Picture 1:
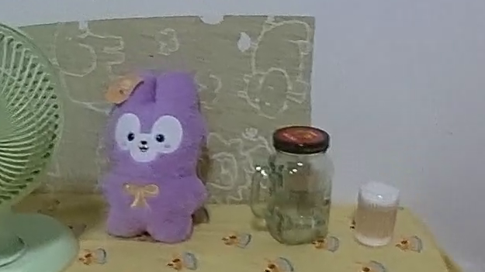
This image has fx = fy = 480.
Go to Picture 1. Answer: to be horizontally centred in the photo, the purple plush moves right.
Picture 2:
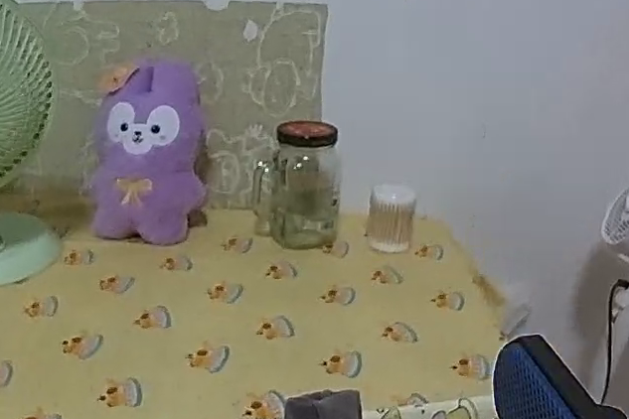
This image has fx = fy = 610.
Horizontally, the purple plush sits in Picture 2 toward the left.
